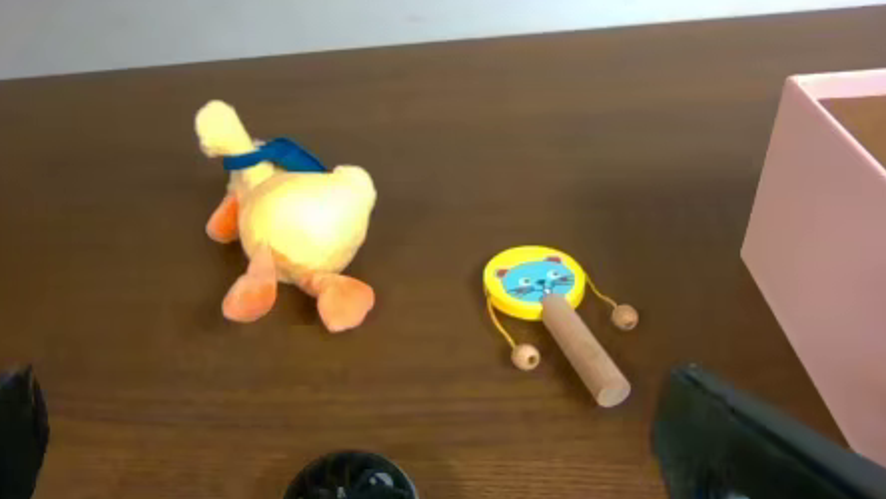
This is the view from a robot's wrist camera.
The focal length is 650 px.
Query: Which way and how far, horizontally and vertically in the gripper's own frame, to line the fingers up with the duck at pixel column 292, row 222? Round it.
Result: 3 centimeters left / 10 centimeters down
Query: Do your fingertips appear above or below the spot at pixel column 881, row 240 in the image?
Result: below
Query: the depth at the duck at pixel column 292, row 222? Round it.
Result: about 33 centimeters
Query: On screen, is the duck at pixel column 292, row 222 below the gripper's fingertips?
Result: no
